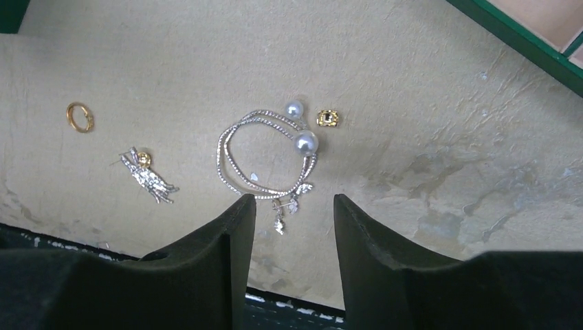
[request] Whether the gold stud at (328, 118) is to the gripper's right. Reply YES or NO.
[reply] YES
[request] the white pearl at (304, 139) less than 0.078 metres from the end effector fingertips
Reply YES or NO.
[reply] YES
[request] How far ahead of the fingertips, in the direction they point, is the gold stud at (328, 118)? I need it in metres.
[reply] Roughly 0.051 metres ahead of the tips.
